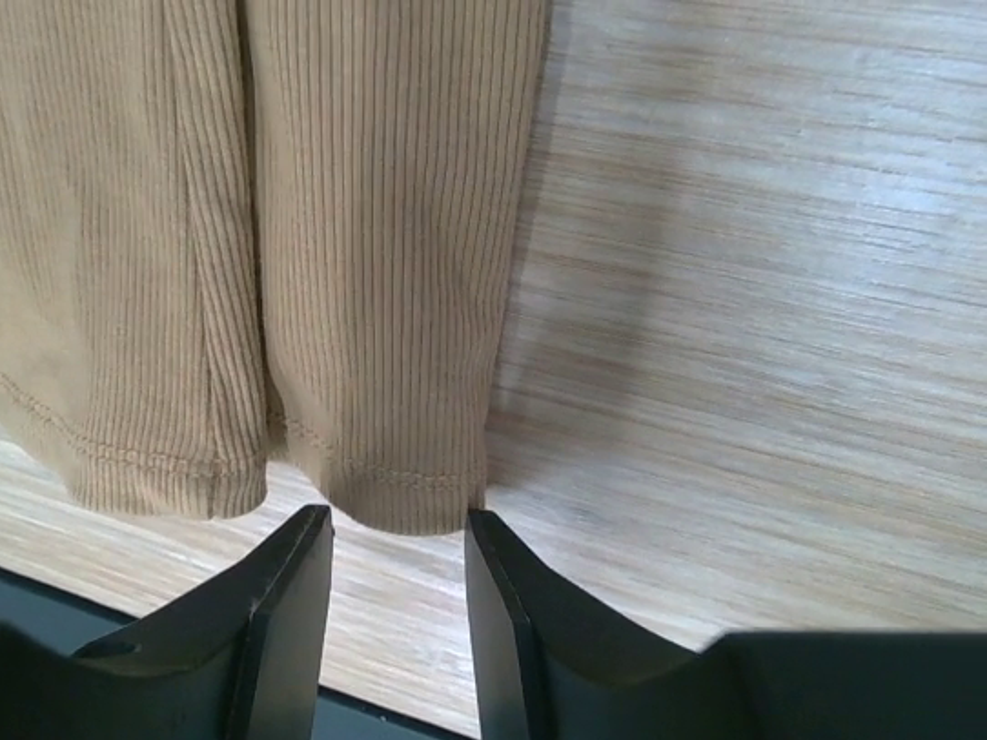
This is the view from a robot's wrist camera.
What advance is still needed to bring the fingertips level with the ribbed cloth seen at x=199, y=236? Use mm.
24 mm

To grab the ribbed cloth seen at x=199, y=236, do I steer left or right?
left

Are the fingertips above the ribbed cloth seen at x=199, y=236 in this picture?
no

